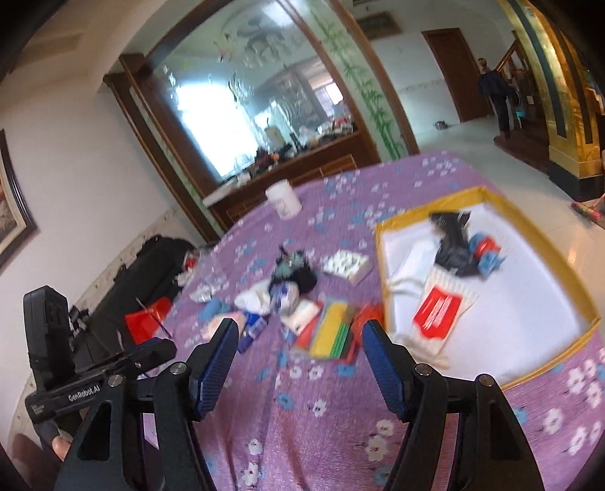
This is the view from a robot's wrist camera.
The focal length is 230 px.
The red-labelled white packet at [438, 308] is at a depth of 21cm.
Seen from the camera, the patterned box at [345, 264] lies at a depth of 38cm.
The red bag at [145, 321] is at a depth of 98cm.
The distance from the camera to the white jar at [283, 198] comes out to 71cm.
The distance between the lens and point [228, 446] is 21cm.
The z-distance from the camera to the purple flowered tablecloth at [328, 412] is 21cm.
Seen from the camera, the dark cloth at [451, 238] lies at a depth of 27cm.
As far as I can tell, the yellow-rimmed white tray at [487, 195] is 29cm from the camera.
